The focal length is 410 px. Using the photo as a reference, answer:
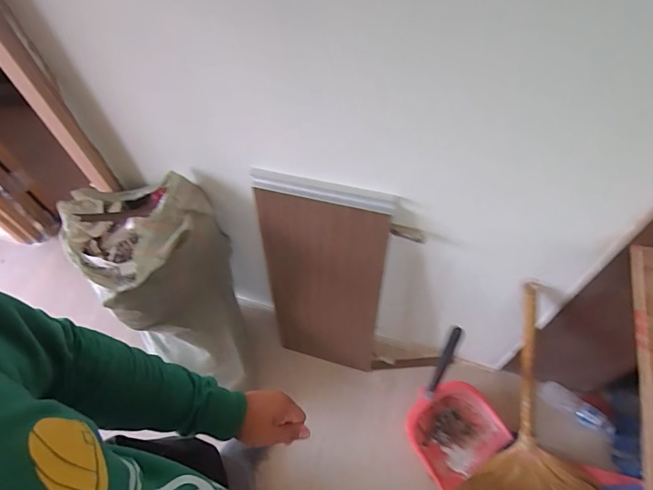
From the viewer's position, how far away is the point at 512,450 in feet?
3.799

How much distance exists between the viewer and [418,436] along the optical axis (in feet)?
4.025

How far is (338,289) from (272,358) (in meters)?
0.495

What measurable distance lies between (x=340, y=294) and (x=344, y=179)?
0.390 metres

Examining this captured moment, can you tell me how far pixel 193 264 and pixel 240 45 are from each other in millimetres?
570

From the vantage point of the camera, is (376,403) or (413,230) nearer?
(413,230)

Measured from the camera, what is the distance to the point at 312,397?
1.369 m

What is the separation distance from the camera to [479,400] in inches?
49.97

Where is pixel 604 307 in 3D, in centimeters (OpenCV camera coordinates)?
(60.9, 13.8, 89.2)

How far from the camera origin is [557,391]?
1.250m

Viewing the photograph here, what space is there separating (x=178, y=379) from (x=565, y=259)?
2.449ft

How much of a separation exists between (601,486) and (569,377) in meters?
0.297

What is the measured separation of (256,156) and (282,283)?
0.437 meters

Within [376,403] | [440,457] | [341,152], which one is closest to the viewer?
[341,152]

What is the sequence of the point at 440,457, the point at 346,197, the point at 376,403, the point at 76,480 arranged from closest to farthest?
the point at 76,480 < the point at 346,197 < the point at 440,457 < the point at 376,403

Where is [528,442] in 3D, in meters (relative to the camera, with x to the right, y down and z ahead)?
(0.568, 0.556, 1.116)

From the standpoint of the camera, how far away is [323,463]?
4.114ft

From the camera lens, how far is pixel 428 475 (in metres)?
1.162

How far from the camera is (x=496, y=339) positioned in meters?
1.174

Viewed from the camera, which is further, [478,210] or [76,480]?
[478,210]

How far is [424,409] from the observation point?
125.1 centimetres

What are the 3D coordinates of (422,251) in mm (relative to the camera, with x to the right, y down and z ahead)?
(227, 18, 963)

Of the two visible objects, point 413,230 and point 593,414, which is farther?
point 593,414
